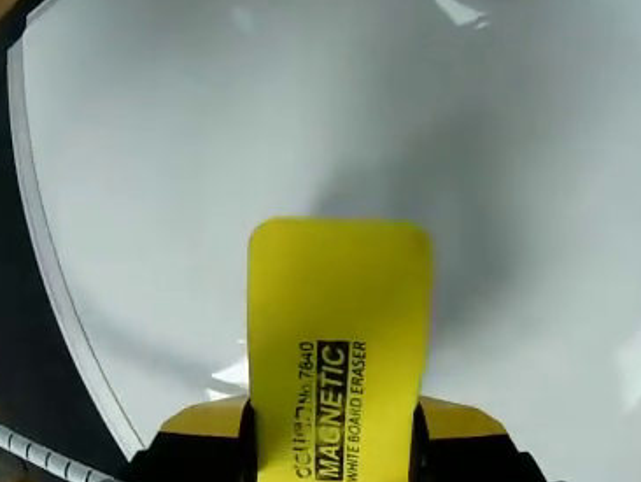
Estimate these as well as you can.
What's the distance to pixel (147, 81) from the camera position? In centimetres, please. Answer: 17.1 cm from the camera.
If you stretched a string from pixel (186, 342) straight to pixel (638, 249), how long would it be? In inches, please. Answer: 9.8 in
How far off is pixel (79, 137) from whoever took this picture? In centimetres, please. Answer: That's 17.2 cm.
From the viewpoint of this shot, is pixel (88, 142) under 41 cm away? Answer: Yep
